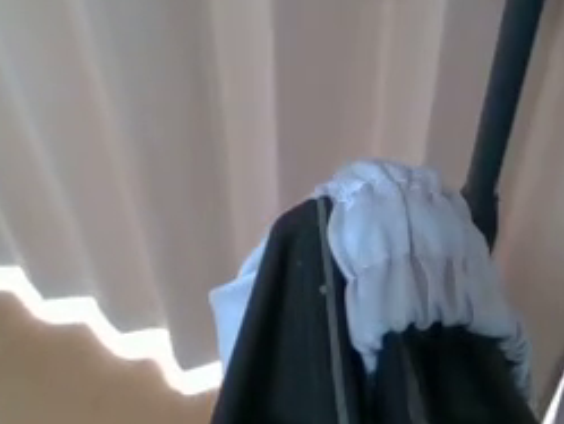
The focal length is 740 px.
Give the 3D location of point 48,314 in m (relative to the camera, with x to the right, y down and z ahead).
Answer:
(-0.463, 0.203, 1.460)

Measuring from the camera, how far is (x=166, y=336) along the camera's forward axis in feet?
4.542

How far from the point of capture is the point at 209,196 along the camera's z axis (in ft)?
2.959

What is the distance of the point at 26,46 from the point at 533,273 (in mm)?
622

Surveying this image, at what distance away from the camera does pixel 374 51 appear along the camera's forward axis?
650 mm

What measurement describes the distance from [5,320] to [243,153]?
34.16 inches

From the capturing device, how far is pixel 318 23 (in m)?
0.665

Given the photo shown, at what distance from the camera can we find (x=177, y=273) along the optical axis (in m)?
1.070

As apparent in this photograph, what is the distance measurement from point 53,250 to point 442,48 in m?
0.839

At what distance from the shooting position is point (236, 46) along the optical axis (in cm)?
72.2

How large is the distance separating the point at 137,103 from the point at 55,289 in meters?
0.653

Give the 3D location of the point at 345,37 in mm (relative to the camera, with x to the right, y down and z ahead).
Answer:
(57, -154, 659)

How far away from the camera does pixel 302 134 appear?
2.504 feet

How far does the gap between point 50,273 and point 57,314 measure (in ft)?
0.526

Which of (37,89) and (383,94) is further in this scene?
(37,89)

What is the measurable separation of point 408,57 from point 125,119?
371mm

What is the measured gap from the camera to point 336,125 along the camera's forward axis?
73.5 cm

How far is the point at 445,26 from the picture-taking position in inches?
24.06

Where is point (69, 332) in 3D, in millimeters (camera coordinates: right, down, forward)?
(-412, 233, 1424)
